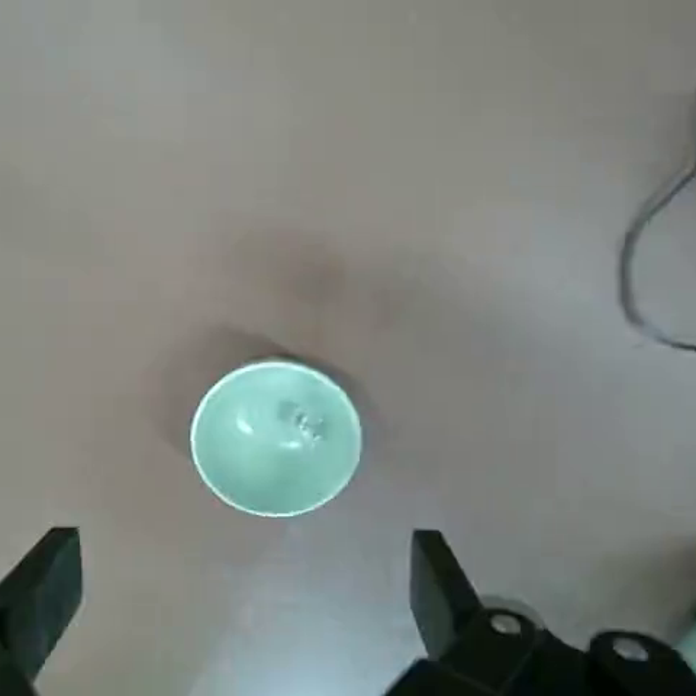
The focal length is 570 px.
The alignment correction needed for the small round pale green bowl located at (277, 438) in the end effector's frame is 2 mm to the right and 51 mm down.
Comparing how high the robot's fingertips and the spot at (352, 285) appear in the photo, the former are lower.
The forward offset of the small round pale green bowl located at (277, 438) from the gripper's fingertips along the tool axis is 285 mm.
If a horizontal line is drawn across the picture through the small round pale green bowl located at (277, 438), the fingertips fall below it.
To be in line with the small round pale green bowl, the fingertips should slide 2 mm to the right.
